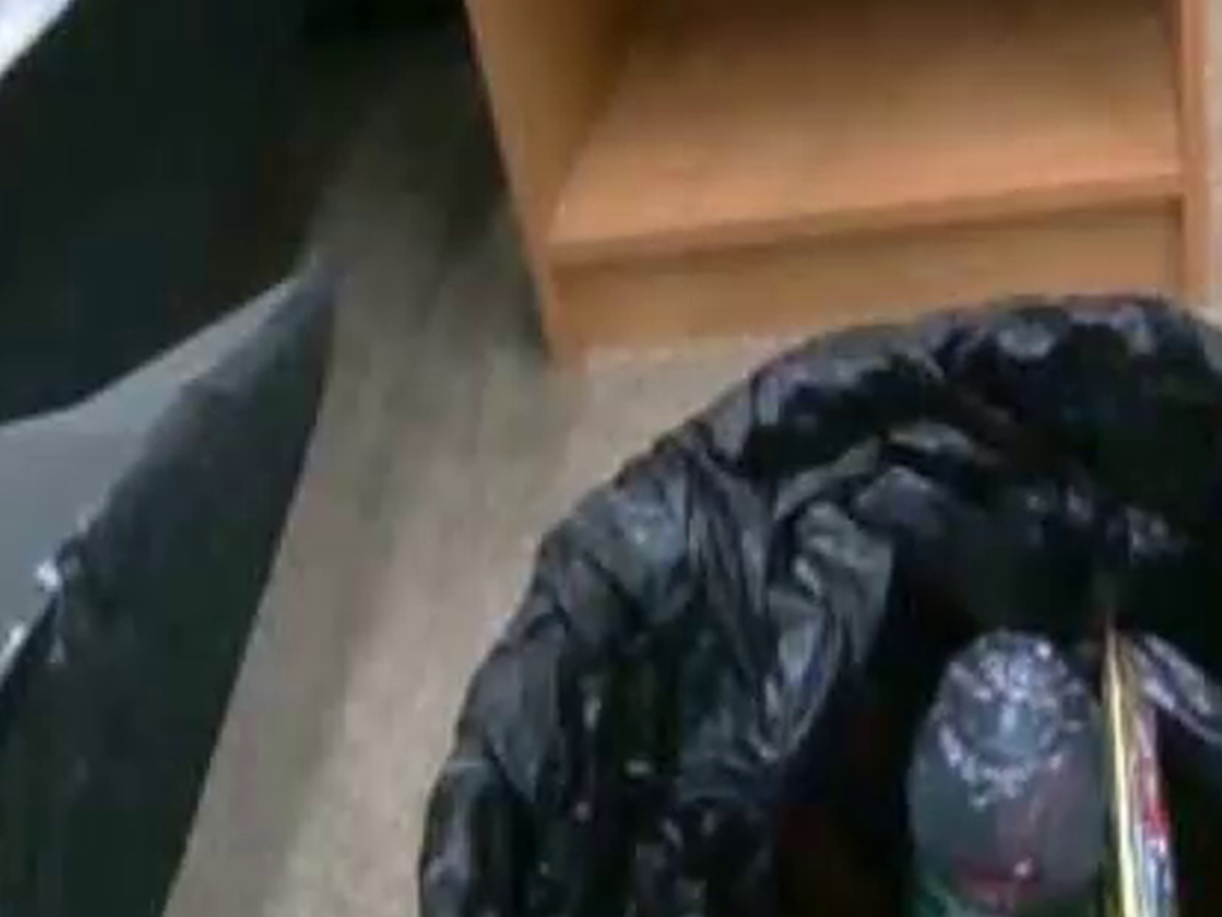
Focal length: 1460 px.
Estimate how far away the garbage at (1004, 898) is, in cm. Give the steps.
Physical span ≈ 5.5 cm
Opposite edges: (911, 897), (1106, 900)
Span in pixels = √((1106 - 911)² + (900 - 897)²) = 195 px
Distance = focal length · physical span / span in pixels = 1460 · 5.5 / 195 = 41.2 cm
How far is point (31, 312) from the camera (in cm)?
58.7
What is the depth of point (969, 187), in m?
0.823
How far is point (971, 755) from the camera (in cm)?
40.7
